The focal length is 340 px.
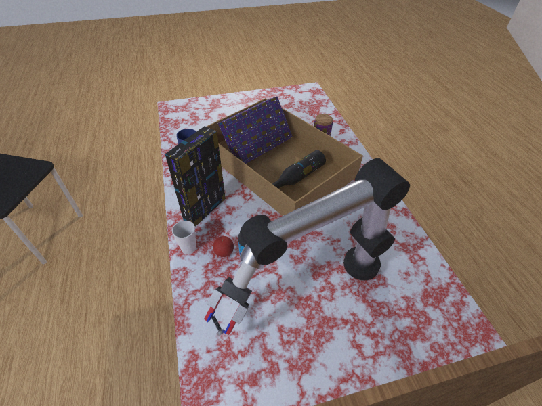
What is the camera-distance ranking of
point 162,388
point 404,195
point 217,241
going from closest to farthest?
point 404,195
point 217,241
point 162,388

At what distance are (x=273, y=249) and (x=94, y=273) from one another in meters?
1.588

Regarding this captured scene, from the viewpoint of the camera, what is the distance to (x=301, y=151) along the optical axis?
1608 millimetres

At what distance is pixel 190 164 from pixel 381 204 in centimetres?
61.5

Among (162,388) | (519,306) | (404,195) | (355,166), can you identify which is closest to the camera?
(404,195)

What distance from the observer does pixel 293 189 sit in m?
1.436

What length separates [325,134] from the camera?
4.946ft

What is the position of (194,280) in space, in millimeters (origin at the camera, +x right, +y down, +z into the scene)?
(-257, 259, 1145)

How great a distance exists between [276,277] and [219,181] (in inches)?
16.72

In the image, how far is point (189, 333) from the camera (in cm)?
102.3

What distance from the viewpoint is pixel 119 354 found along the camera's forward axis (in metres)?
1.717

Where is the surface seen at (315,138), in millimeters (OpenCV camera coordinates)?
(204, -297, 1571)

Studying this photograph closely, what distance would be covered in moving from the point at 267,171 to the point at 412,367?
2.991 feet

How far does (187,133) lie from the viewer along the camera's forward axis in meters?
1.565

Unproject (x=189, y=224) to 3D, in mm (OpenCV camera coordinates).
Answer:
(-282, 74, 1183)

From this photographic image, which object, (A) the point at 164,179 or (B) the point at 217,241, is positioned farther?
(A) the point at 164,179

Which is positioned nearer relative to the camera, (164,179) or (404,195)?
(404,195)

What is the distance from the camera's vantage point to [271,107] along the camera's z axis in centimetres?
154.7

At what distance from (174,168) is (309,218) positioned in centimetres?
49.4

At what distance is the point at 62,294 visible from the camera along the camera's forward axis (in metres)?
1.933

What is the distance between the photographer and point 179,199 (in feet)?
3.987

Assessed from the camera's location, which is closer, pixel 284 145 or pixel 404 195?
pixel 404 195

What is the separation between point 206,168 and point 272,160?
1.426 ft
